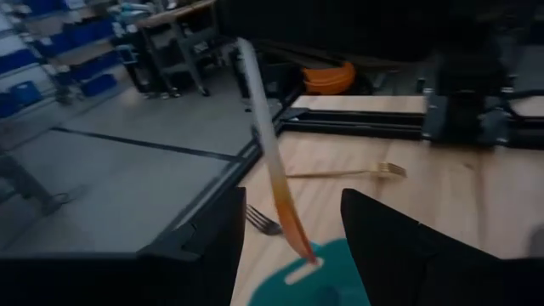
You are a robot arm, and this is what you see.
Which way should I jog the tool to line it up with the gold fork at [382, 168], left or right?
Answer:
right
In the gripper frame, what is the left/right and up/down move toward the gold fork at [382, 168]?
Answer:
right: 180 mm; down: 130 mm
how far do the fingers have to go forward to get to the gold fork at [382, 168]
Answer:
~348 mm
